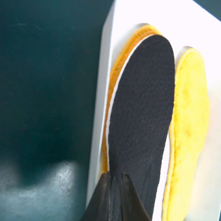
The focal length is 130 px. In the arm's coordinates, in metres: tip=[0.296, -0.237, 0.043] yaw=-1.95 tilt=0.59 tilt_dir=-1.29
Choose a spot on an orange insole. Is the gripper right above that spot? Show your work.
Orange insole: at (117, 66)
Going straight down, the gripper lands at: (116, 181)
Error right in the picture ≈ 0.012 m
Error up in the picture ≈ 0.083 m
Picture right, in the arm's axes = (cos(yaw), sin(yaw)) = (cos(-1.95), sin(-1.95)) = (-0.370, -0.929)
Picture up, in the arm's axes = (-sin(yaw), cos(yaw)) = (0.929, -0.370)
Move = error right · picture right + error up · picture up = 0.012 · (-0.370, -0.929) + 0.083 · (0.929, -0.370) = (0.073, -0.042) m
Goal = tip + move = (0.296, -0.237) + (0.073, -0.042) = (0.369, -0.279) m
Distance to move = √(0.073² + (-0.042)²) = 0.084 m
Lined up (within 0.02 m)? 0.084 ≥ 0.02, so no
